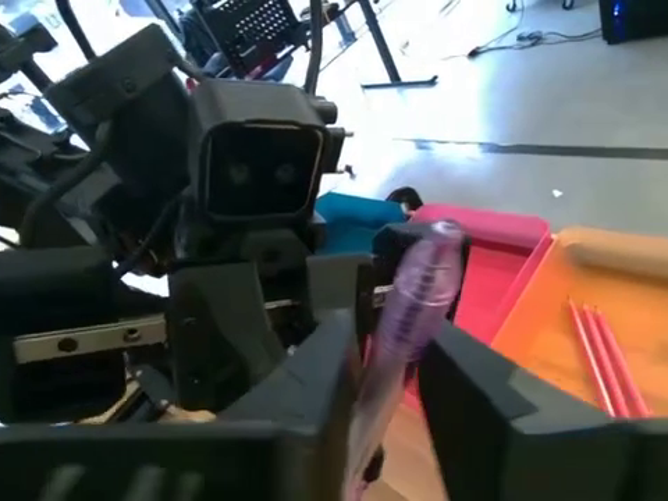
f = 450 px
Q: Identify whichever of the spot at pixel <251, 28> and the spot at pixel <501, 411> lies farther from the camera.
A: The spot at pixel <251, 28>
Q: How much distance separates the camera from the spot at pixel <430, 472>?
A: About 1.4 ft
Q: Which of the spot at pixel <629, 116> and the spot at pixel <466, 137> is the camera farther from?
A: The spot at pixel <466, 137>
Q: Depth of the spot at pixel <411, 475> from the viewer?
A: About 1.4 ft
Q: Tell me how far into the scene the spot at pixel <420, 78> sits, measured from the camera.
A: About 11.8 ft
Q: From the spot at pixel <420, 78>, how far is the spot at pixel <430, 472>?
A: About 11.8 ft
